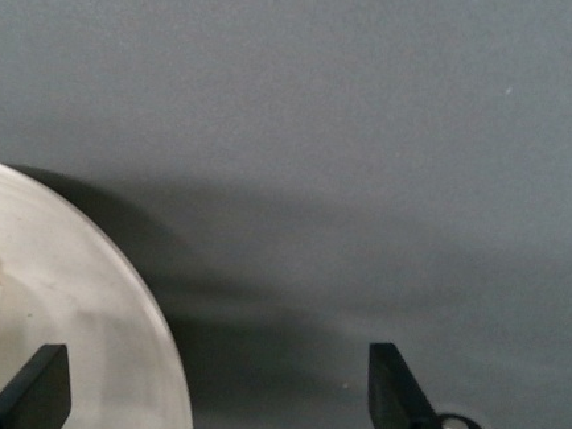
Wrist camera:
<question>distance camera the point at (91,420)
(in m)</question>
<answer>0.207m</answer>
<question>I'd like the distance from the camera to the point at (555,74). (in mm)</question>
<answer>163mm</answer>
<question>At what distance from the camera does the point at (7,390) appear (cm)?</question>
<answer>12.2cm</answer>
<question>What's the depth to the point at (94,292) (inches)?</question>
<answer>7.6in</answer>
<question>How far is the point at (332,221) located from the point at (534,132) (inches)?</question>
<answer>2.8in</answer>
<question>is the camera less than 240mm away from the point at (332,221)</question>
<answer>Yes</answer>
